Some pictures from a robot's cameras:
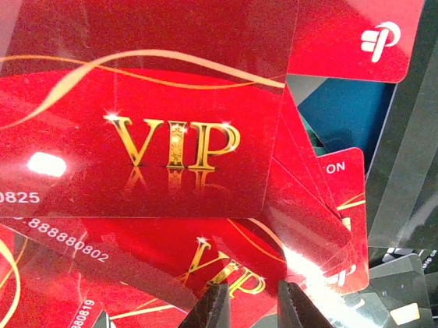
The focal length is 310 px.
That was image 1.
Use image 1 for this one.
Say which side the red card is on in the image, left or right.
Right.
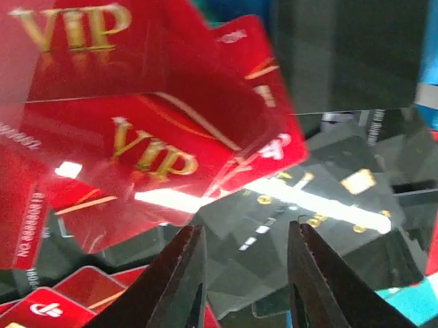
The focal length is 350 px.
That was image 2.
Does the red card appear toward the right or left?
Left.
